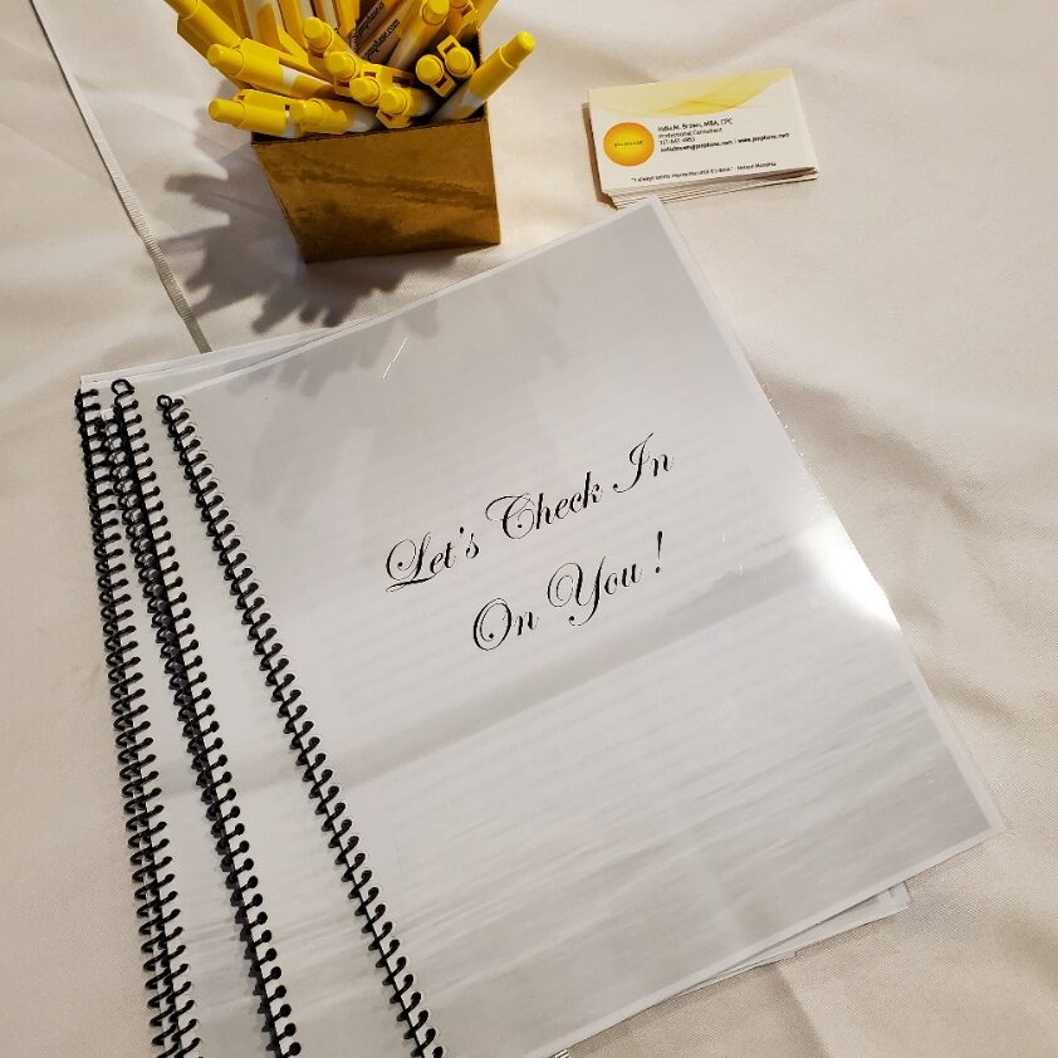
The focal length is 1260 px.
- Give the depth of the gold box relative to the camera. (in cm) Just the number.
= 48.0
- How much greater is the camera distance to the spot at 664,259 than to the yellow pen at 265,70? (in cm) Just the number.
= 8.8
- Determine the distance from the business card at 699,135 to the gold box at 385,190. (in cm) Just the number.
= 14.3
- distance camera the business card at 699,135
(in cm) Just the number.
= 53.5
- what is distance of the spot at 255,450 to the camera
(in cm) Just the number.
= 49.0
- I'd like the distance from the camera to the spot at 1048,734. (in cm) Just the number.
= 47.0
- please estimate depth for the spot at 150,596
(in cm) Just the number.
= 47.8
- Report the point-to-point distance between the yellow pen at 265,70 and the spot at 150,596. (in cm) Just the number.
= 19.5
